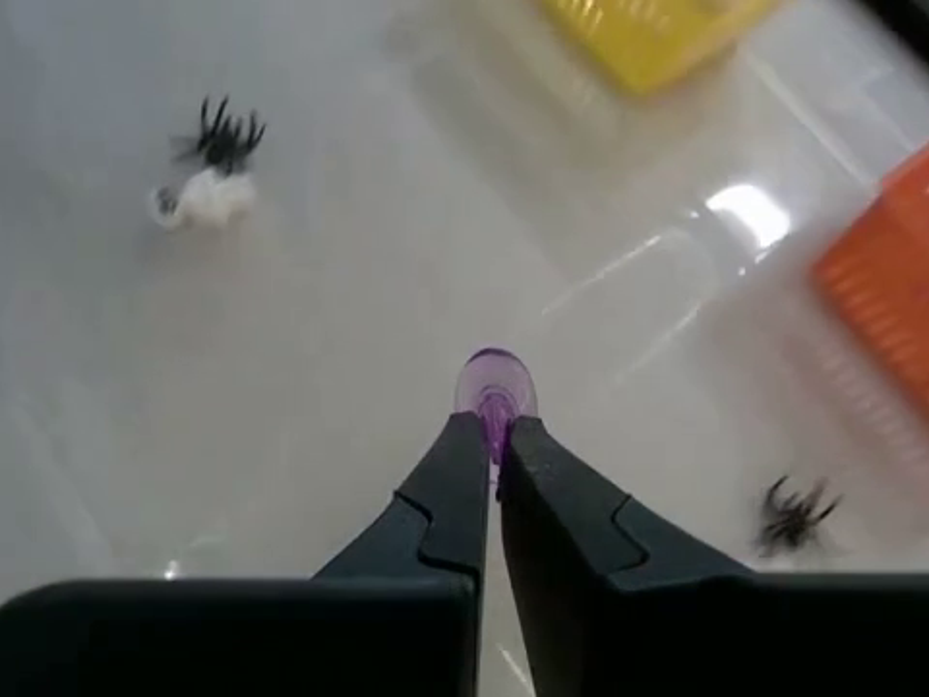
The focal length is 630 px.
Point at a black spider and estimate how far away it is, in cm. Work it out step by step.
Location: (790, 519)
Edge pixels: (764, 498), (816, 532)
Span in the image = sqrt((816 - 764)^2 + (532 - 498)^2) = 62 px
Real span: about 2.2 cm
Depth = focal length * real span / span in the image = 630 * 2.2 / 62 = 22.4 cm
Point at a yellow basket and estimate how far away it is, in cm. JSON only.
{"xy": [649, 37], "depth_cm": 25.7}
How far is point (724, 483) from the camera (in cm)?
23.1
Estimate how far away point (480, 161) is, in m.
0.257
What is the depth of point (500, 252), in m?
0.244
